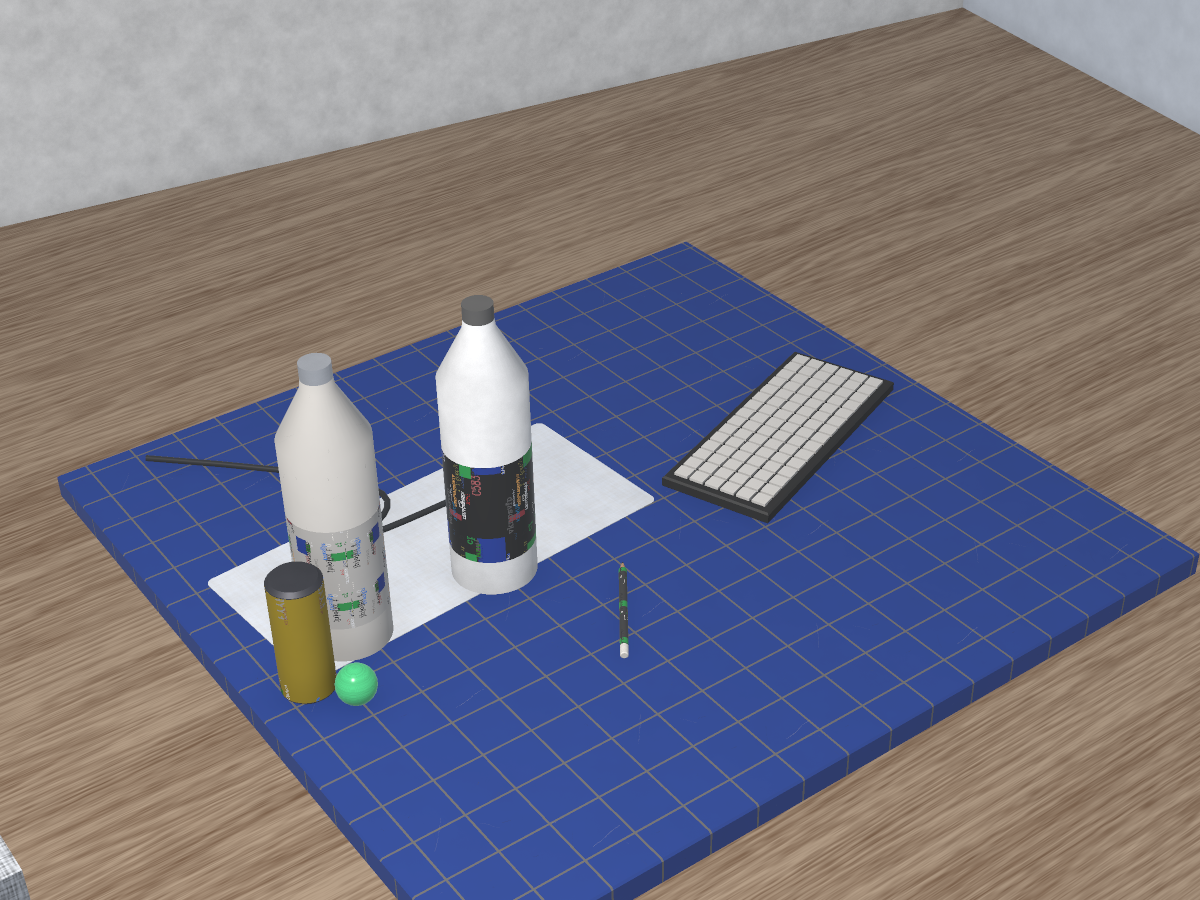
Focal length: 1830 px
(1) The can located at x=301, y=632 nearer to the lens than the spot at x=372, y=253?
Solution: yes
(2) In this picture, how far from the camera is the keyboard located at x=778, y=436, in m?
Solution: around 2.03 meters
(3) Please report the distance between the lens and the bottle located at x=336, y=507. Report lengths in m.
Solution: around 1.65 meters
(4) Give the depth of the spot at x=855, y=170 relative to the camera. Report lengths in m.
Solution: around 4.13 meters
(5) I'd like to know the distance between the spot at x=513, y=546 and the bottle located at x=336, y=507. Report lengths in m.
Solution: around 0.22 meters
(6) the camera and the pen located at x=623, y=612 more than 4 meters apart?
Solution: no
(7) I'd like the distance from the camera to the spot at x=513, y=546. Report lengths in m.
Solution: around 1.81 meters
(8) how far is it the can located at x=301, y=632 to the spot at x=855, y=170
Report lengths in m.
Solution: around 2.73 meters
